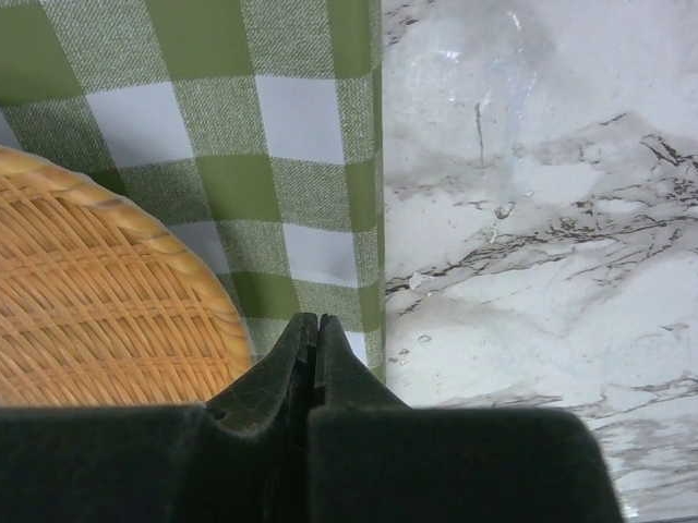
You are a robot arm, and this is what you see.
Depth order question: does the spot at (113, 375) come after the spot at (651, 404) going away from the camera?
No
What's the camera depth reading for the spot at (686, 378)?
26.1 centimetres
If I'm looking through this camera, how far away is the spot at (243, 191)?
15.4 centimetres
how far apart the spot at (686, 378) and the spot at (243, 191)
25.9 centimetres
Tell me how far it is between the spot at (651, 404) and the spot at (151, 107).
29.9 centimetres
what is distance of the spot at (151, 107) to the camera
13.6 centimetres
